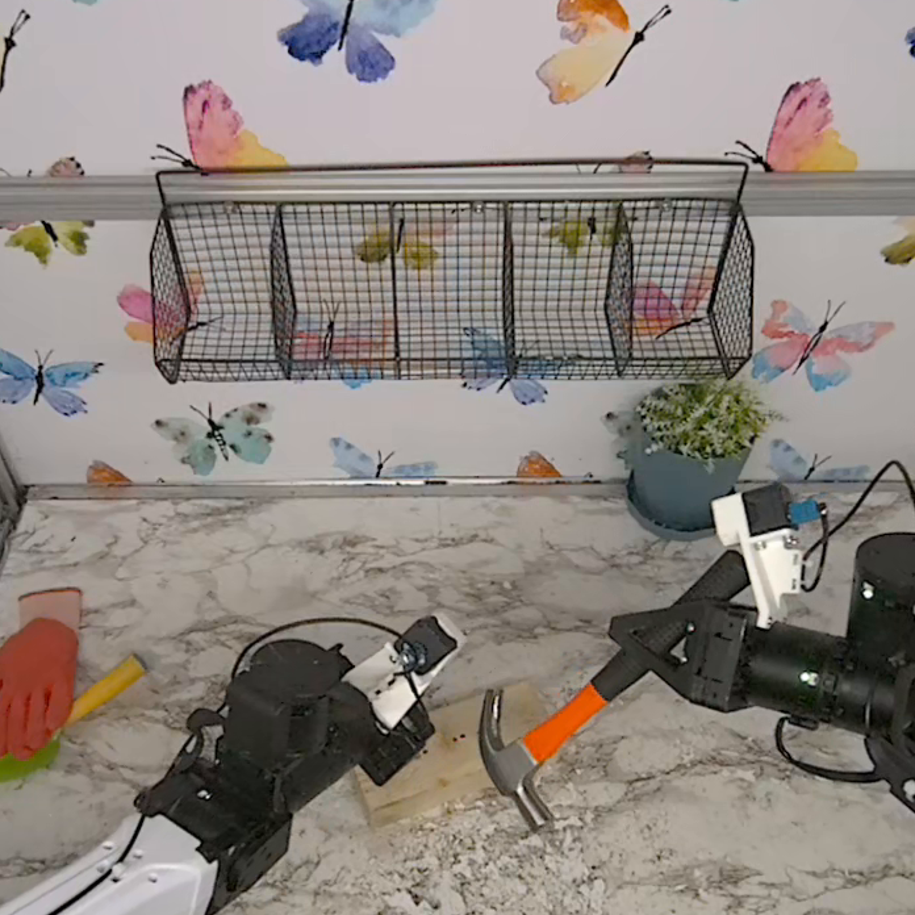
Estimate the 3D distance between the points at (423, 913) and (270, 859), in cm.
30.8
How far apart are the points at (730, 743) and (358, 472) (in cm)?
56.6
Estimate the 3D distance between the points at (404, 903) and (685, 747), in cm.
32.7
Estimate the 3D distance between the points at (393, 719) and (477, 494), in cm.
56.9
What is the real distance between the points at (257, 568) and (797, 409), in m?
0.659
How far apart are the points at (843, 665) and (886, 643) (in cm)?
5.3
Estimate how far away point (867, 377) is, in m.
1.151
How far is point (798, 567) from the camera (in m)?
0.639
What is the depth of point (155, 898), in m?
0.550
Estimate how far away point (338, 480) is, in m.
1.279
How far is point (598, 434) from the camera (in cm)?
122.4
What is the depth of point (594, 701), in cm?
70.4
